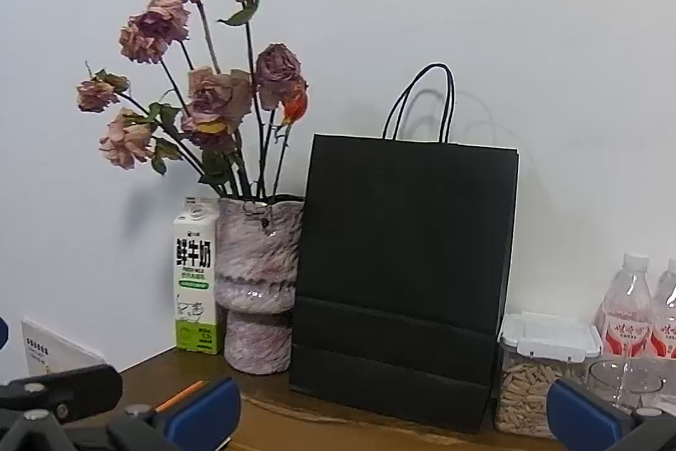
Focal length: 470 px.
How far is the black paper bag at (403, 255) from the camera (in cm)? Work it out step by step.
Actual size ≈ 32.7 cm
Endpoints: (387, 414), (416, 142)
Size in the image = √((416 - 387)² + (414 - 142)²) = 274 px
Distance from the camera = focal length × actual size / size in the image = 470 × 32.7 / 274 = 56.1 cm
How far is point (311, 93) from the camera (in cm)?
65.4
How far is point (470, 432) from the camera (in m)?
0.54
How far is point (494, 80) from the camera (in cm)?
57.3
